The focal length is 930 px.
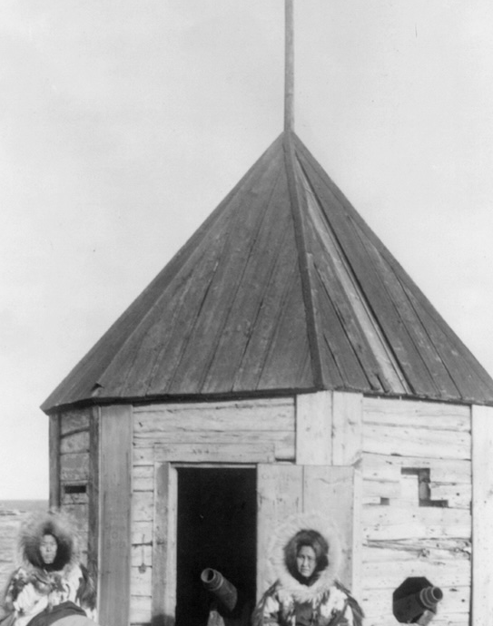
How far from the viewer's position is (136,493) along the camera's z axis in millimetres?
9567

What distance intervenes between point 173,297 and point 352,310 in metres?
2.20

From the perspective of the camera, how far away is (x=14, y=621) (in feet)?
28.5

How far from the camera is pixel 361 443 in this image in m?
9.06

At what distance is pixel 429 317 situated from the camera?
11.3m

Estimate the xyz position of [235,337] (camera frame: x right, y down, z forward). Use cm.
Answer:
(-11, 26, 984)

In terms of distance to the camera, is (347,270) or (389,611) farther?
(347,270)

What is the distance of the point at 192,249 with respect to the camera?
12.0 m

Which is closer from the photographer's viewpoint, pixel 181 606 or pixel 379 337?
pixel 379 337

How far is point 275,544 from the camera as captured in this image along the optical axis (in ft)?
24.9

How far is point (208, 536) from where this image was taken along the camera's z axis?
45.0 ft

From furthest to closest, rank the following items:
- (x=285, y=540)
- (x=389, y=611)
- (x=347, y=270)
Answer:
(x=347, y=270), (x=389, y=611), (x=285, y=540)

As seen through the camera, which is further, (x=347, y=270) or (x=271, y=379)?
(x=347, y=270)

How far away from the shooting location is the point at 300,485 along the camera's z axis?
875 centimetres

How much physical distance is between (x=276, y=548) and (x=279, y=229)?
15.3 ft

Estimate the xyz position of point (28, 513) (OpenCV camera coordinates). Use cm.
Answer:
(-210, 194, 899)

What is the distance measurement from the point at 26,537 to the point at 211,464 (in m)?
1.90

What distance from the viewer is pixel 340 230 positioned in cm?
1166

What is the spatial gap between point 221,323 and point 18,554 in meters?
3.19

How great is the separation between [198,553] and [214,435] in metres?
4.78

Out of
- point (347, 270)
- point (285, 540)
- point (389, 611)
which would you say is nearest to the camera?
point (285, 540)

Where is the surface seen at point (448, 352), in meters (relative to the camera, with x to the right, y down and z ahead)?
(2.30, 0.45, 10.60)

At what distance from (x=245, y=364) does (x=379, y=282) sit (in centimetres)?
255
